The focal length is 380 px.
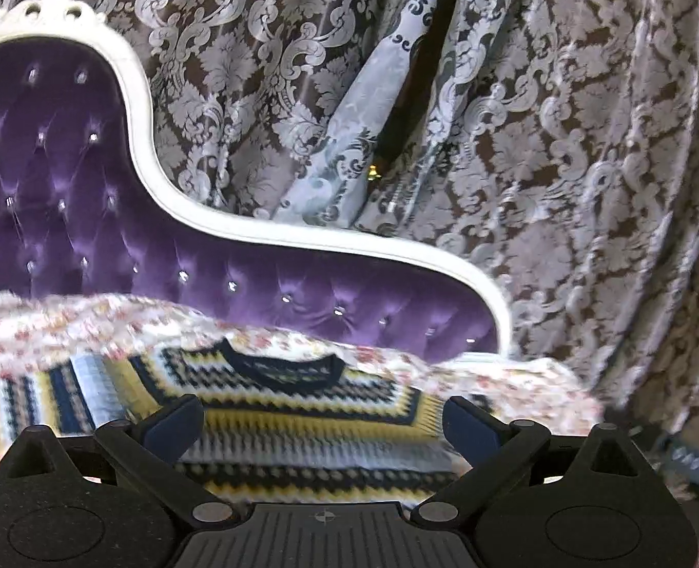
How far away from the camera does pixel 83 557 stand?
0.036 metres

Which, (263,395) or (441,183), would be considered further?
(441,183)

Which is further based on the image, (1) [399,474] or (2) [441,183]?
(2) [441,183]

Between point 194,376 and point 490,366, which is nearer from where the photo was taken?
point 194,376

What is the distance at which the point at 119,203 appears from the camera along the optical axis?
0.550 meters

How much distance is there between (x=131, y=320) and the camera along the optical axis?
1.635ft

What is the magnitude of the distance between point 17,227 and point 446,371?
2.646 ft

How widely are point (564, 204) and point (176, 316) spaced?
71.9 cm

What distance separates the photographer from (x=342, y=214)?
2.138ft

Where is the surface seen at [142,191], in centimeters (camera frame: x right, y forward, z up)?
(-34.8, 57.5, 16.4)

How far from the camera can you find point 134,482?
63 mm

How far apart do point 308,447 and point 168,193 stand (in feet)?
1.566

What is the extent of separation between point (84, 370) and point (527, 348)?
846 mm

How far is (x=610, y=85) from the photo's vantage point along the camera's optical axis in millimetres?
527

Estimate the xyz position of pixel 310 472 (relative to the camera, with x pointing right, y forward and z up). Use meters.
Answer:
(-0.039, 0.363, -0.195)

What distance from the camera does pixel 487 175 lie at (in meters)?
0.643

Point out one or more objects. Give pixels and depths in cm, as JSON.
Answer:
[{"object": "sweater", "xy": [288, 421], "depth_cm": 42.8}, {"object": "floral sheet", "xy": [21, 329], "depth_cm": 38.5}, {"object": "purple tufted sofa", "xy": [46, 201], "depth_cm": 47.7}]

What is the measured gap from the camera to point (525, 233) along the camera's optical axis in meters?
0.695
